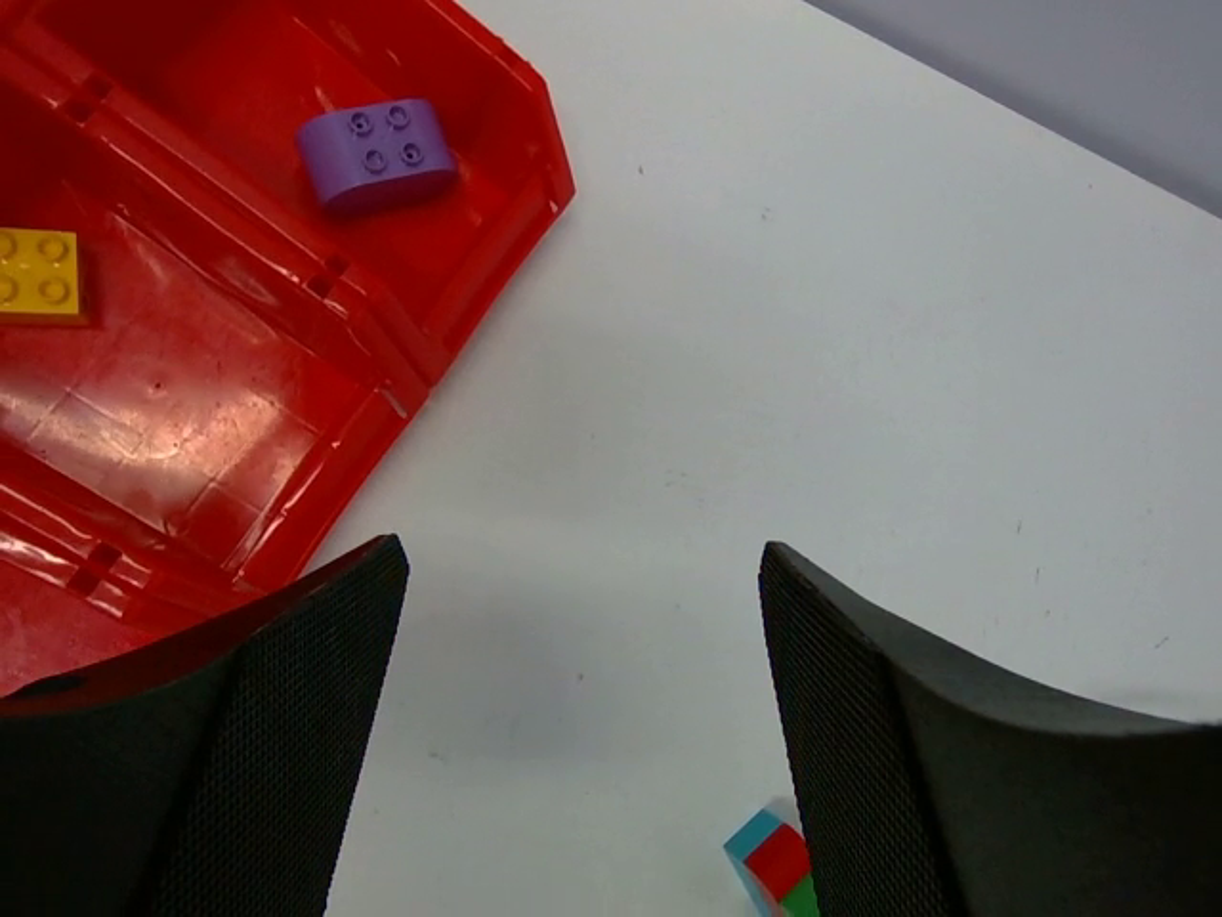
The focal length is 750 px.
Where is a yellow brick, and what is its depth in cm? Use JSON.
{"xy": [39, 272], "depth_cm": 27.4}
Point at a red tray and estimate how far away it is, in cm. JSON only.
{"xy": [230, 440], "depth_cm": 31.4}
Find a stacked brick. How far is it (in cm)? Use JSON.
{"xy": [774, 860], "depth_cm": 38.2}
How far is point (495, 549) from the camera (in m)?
0.36
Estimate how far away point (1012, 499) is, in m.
0.50
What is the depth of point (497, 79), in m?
0.30
